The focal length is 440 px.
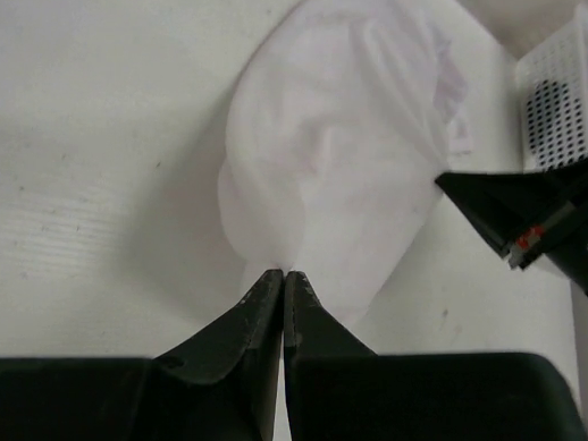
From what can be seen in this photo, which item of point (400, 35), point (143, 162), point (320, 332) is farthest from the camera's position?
point (400, 35)

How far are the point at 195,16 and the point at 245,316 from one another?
285 mm

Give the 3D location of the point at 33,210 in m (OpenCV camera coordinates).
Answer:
(-0.137, -0.005, 0.233)

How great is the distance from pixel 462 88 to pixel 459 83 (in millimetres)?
17

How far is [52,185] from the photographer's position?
0.790 ft

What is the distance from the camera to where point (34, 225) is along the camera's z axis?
232mm

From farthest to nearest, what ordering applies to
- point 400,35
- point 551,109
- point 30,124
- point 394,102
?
point 551,109 → point 400,35 → point 394,102 → point 30,124

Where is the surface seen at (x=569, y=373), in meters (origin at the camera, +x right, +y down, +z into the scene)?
(0.421, 0.234, 0.661)

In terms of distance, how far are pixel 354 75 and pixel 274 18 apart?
8.4 cm

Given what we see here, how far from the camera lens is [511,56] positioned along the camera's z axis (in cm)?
70.4

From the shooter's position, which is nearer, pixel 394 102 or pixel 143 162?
pixel 143 162

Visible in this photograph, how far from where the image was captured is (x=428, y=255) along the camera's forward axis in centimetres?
46.3

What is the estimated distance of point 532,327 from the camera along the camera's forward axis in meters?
0.601

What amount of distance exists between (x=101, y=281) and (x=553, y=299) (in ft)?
2.160

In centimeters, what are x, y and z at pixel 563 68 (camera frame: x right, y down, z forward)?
(38.4, -21.7, 62.8)

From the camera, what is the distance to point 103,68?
0.270m

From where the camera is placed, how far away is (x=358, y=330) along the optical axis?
37.6 cm

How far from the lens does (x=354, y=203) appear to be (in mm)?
346

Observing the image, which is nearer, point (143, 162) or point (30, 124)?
point (30, 124)

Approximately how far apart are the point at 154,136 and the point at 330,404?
27.8cm

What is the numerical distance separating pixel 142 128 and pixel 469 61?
0.489 meters

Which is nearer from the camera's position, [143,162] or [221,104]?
[143,162]

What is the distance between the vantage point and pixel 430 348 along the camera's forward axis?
1.443 feet
